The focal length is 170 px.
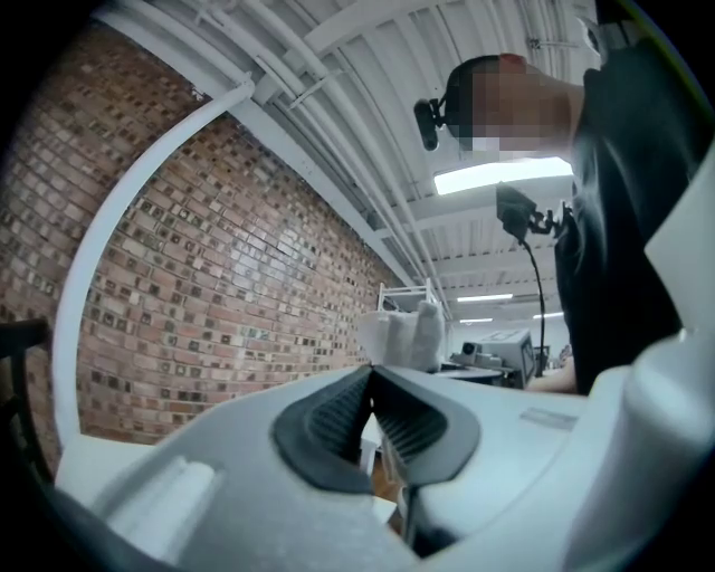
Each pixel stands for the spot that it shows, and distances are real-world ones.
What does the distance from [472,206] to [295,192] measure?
1.69m

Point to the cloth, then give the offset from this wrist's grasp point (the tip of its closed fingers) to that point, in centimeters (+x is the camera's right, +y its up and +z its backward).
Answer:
(404, 336), offset (2.5, 1.1, -1.8)

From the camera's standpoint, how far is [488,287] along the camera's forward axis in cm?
381.2

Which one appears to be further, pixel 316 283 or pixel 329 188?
pixel 329 188

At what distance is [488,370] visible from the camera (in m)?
0.15

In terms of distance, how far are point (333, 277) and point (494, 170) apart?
1495 mm

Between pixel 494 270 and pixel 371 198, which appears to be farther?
pixel 494 270

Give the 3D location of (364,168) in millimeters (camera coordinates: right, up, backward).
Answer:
(16, 972, -1247)

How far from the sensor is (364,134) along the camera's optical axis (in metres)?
0.97

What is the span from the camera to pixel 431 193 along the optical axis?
5.981ft

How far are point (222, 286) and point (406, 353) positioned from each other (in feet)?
3.08

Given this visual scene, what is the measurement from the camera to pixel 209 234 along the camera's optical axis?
0.65 meters

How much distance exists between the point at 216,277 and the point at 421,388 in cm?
97.1

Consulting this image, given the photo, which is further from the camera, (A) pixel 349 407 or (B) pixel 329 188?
(B) pixel 329 188

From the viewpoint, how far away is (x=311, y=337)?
3.842 feet

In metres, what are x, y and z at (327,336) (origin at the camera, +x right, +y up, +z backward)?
(-0.283, -0.430, -1.316)

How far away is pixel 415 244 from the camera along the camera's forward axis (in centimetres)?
264.5

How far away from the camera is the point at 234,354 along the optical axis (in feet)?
2.32
